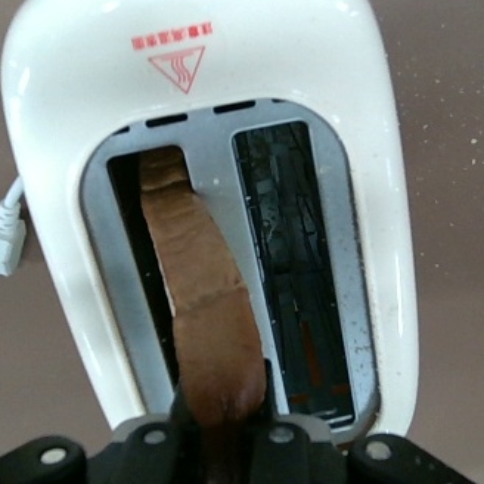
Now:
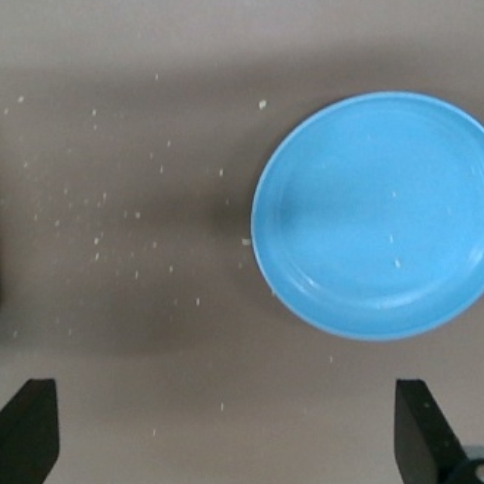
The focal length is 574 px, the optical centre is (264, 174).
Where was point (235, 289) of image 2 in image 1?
out of view
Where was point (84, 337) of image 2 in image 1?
[454, 269]
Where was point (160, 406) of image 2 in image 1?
out of view
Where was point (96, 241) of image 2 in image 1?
[473, 141]
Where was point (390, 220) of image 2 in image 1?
out of view
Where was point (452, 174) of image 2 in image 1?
out of view
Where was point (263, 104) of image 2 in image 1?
out of view
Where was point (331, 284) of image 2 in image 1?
out of view
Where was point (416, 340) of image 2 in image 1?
out of view
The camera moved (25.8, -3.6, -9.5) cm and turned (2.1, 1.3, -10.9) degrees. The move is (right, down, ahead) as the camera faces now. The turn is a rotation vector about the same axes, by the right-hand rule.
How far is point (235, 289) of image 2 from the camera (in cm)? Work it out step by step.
Same point in image 1: out of view, so can't triangulate
Depth ≈ 47.1 cm
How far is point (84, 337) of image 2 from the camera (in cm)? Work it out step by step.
Same point in image 1: (454, 269)
Lens distortion: small
Without the rotation = (454, 269) rotated by (-2.1, -1.3, 10.9) degrees = (418, 323)
Disparity in x = 418 - 84 = 334 px
Pixels from centre = 418 - 264 = 154 px
Depth = (focal length · move right - pixels from centre · move ahead) / disparity = (574 · 25.8 - 154 · (-9.5)) / 334 = (14809.2 - (-1463)) / 334 = 16272.2 / 334 = 48.7 cm
